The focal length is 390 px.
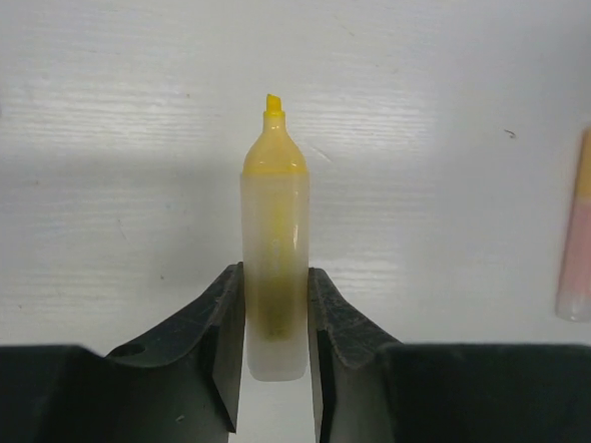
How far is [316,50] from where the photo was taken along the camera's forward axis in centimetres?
19.3

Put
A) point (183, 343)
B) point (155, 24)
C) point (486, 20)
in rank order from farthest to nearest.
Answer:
point (486, 20) → point (155, 24) → point (183, 343)

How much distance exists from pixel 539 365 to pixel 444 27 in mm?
212

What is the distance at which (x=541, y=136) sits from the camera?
8.83 inches

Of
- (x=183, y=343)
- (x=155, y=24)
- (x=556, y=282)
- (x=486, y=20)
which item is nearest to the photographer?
(x=183, y=343)

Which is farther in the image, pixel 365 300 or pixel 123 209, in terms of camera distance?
pixel 365 300

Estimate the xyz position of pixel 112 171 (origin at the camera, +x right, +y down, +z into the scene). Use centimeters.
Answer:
(-8.6, -2.3, 18.3)

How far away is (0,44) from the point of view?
166mm

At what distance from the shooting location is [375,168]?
20.8cm

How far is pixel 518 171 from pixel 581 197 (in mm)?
43

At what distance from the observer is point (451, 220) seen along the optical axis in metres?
0.221

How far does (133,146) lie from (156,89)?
1.12 inches

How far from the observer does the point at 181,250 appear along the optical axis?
0.639 feet

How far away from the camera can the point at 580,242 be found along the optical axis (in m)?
0.232

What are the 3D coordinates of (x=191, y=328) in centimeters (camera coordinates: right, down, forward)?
(-2.3, 2.4, 8.7)

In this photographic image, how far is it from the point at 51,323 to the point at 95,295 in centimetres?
2.5

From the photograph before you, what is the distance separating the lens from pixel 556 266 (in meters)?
0.240

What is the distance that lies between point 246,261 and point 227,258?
0.063 metres

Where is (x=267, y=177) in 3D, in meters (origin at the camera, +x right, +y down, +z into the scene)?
(-0.009, -0.014, 0.131)

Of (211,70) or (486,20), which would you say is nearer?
(211,70)

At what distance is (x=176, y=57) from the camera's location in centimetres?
18.1

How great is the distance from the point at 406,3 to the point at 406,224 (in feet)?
0.368
